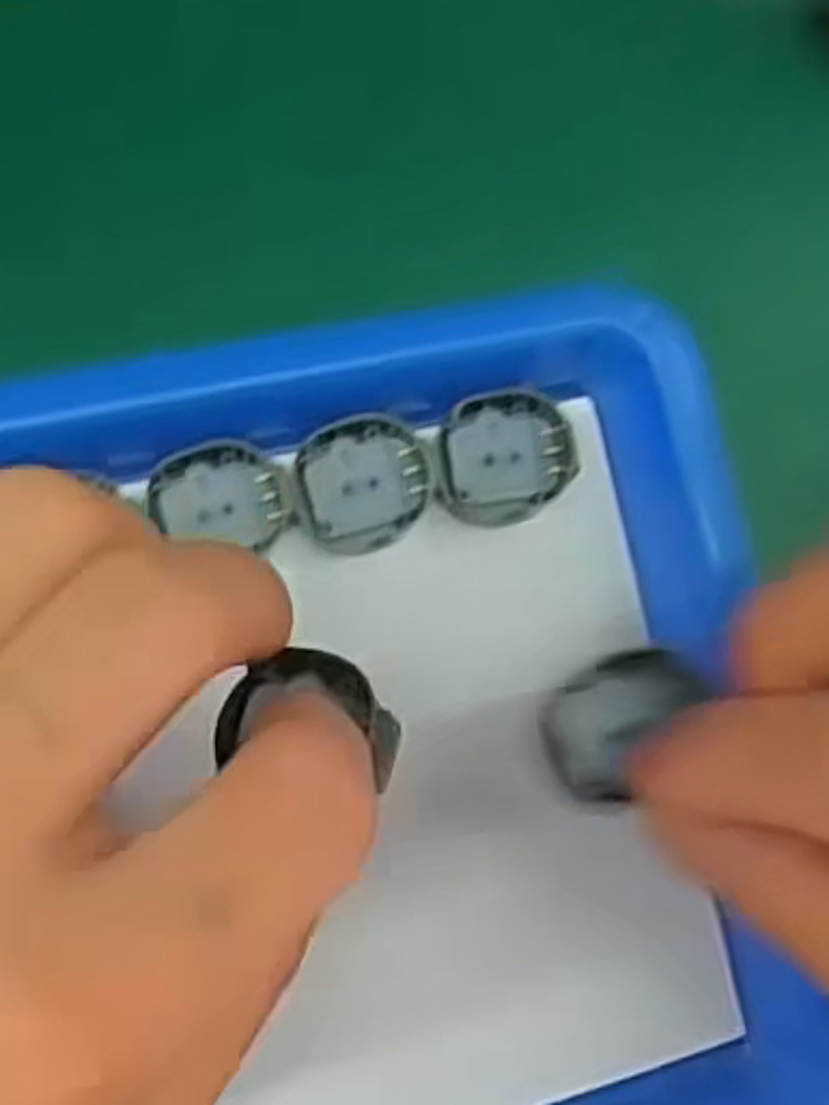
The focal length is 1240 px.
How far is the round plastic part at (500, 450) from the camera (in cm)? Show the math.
Opposite edges: (438, 458), (578, 458)
True size ≈ 2.9 cm
Size in pixels = 578 - 438 = 140 px
Depth = focal length * true size / size in pixels = 1240 * 2.9 / 140 = 25.7 cm
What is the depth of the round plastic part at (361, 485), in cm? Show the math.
Opposite edges: (361, 415), (361, 554)
True size ≈ 2.8 cm
Size in pixels = 554 - 415 = 139 px
Depth = focal length * true size / size in pixels = 1240 * 2.8 / 139 = 25.0 cm
